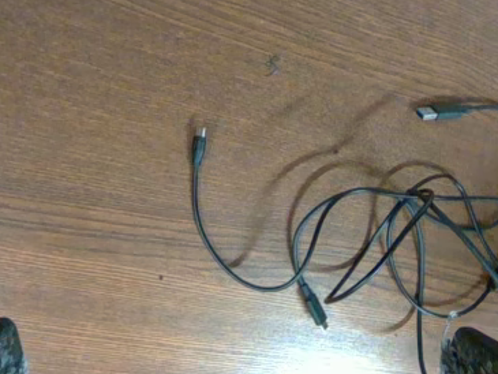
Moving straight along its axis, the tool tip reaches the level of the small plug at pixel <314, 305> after two hundred twelve millimetres.
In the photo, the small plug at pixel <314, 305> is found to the right of the gripper.
